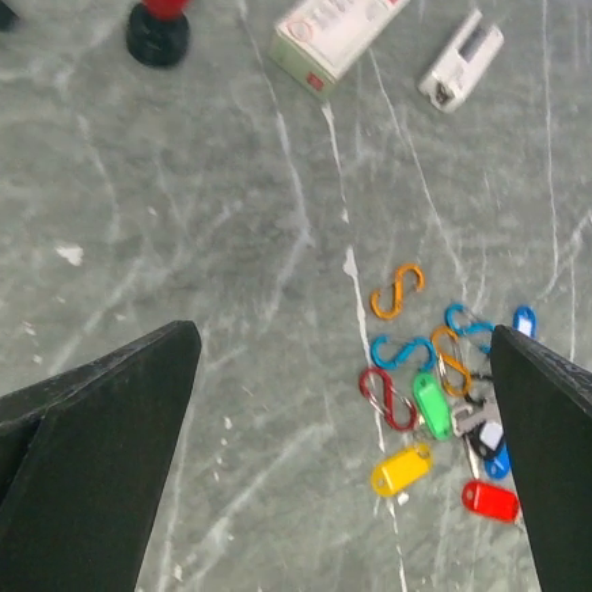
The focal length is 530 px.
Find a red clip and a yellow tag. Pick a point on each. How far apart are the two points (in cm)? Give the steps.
Red clip: at (387, 409), depth ~ 36.6 cm
Yellow tag: at (406, 466), depth ~ 36.1 cm
Offset across the image ~ 4.0 cm
Depth offset = 36.6 - 36.1 = 0.5 cm
Straight-line distance = sqrt(offset across the image**2 + depth offset**2) = sqrt(4.0**2 + 0.5**2) = 4.0 cm
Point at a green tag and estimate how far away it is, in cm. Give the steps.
Position in the image: (429, 398)
Edge pixels: (417, 373), (448, 436)
Span in pixels = sqrt((448 - 417)**2 + (436 - 373)**2) = 70 px
Real span ~ 5.0 cm
Distance from the camera = focal length * real span / span in pixels = 530 * 5.0 / 70 = 37.9 cm
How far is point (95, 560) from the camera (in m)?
0.096
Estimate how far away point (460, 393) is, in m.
0.391
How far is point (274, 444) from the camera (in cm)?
33.1
